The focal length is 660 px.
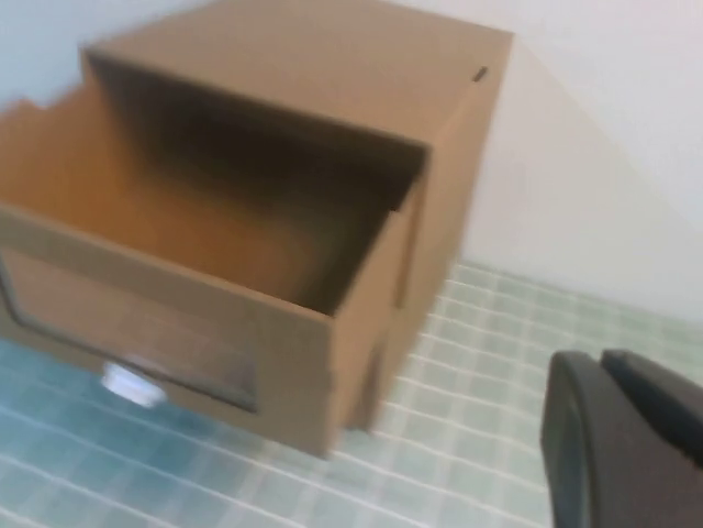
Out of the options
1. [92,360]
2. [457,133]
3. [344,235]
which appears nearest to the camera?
[92,360]

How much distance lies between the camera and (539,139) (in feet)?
2.446

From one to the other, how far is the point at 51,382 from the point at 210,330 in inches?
12.72

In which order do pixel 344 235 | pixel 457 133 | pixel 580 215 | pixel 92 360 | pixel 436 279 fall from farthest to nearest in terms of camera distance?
1. pixel 580 215
2. pixel 436 279
3. pixel 344 235
4. pixel 457 133
5. pixel 92 360

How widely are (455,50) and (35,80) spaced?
0.622 metres

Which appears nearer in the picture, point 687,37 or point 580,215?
point 687,37

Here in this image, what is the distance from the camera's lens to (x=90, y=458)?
553 mm

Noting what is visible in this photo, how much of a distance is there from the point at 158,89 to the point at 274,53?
0.119 meters

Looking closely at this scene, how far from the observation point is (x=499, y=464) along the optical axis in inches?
23.06

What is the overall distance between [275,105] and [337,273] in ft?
0.479

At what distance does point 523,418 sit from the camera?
0.637 m

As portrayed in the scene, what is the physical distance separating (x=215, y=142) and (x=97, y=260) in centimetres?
31.3

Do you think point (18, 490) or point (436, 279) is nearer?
point (18, 490)

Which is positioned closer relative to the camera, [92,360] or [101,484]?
[92,360]

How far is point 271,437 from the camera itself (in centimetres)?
41.4

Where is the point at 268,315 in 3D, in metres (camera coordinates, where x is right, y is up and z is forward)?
(-0.038, -0.022, 0.338)

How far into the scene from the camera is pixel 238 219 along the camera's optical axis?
0.582m

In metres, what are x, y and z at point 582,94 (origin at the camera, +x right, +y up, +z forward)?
(0.252, 0.186, 0.701)

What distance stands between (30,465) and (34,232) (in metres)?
0.258

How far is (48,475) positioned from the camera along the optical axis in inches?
21.06

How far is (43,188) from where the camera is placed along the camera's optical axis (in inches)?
19.60

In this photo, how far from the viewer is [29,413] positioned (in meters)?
0.584

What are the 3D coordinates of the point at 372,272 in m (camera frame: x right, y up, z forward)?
(0.017, 0.000, 0.380)
